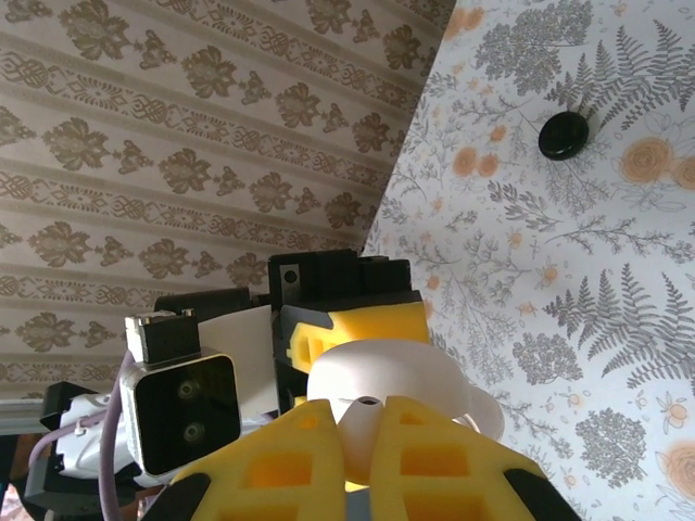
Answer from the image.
The straight-line distance between the earbud at <365, 428> and the case at <395, 370> is 24 millimeters.
Of the earbud at <365, 428> and the case at <395, 370>, the one sitting further away is the case.
Along the camera's viewing axis, the spot at <36, 259> is 576 millimeters out.
